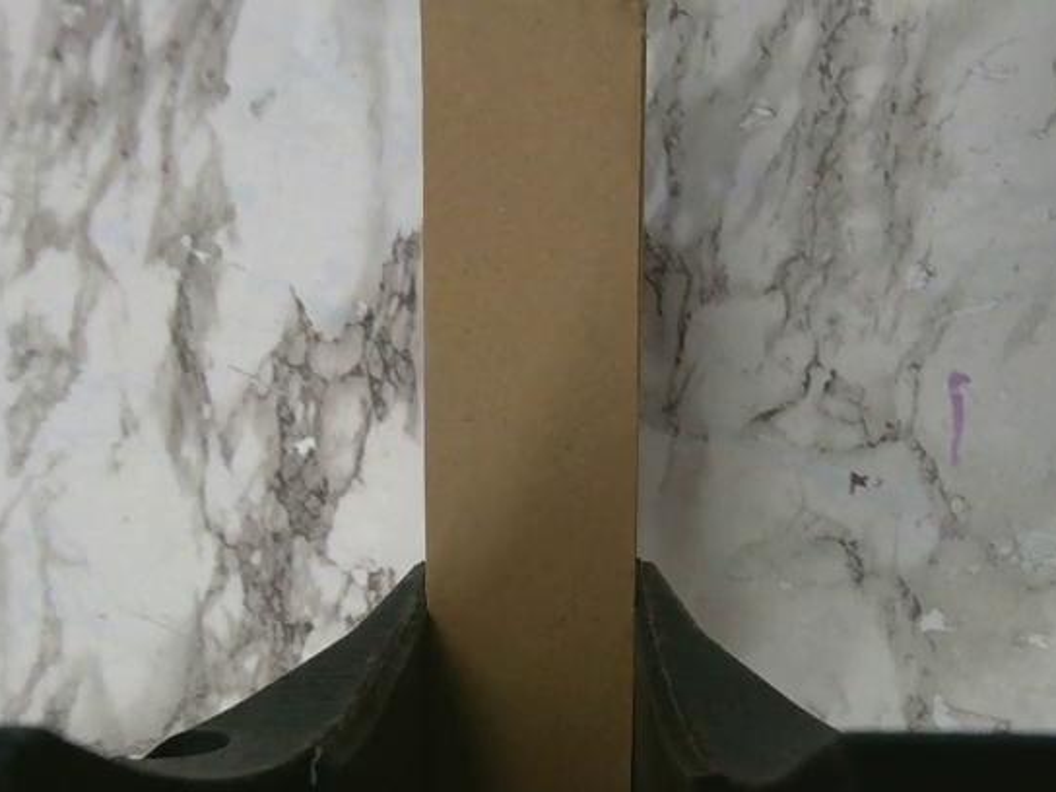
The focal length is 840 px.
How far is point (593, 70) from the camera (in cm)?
11.0
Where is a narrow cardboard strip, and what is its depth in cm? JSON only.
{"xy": [530, 59], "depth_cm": 11.0}
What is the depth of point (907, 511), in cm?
24.8
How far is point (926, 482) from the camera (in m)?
0.246
